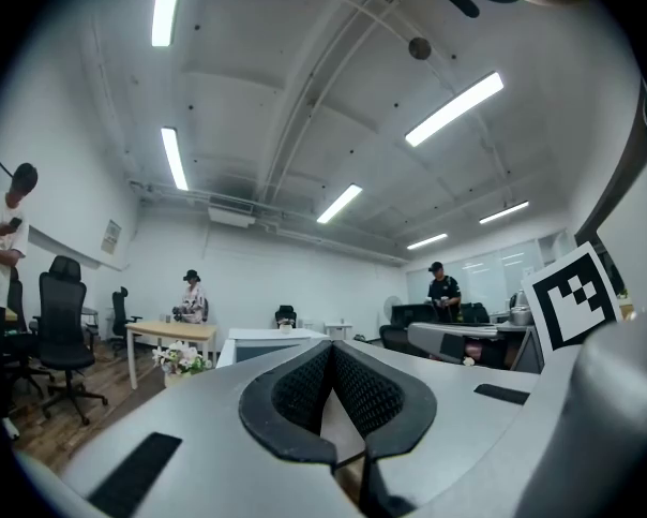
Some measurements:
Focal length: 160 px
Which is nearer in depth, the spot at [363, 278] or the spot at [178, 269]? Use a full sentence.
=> Looking at the spot at [363, 278] and the spot at [178, 269], the camera sits closer to the spot at [178, 269].
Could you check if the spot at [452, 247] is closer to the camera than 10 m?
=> Yes
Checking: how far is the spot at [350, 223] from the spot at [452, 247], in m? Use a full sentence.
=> Measured point to point, the spot at [350, 223] and the spot at [452, 247] are 3.63 m apart.
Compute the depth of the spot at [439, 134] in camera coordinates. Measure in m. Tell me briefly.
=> The spot at [439, 134] sits 2.02 m from the camera.
